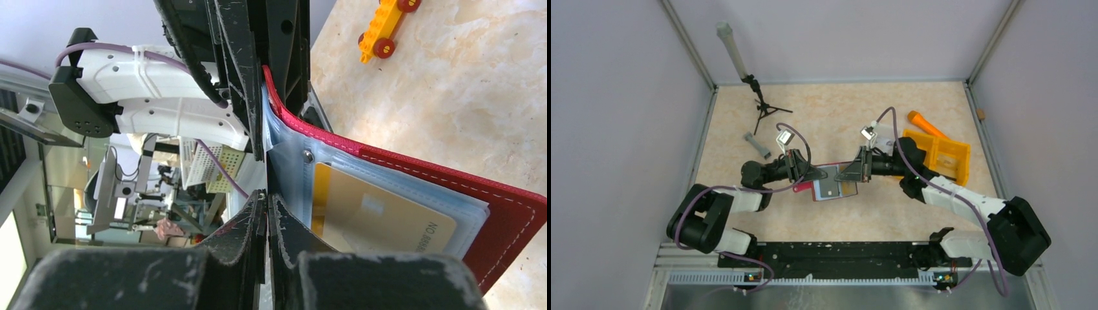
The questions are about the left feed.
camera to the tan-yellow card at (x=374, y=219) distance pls About 11.4 cm
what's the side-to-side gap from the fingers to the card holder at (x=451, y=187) 6.3 cm right
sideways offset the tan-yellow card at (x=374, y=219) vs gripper 4.5 cm right
